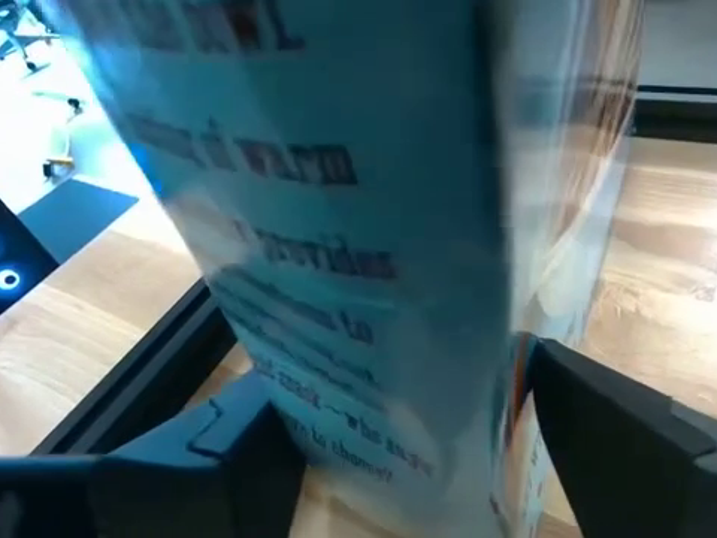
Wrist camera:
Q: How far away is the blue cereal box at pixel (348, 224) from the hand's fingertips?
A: approximately 6.7 centimetres
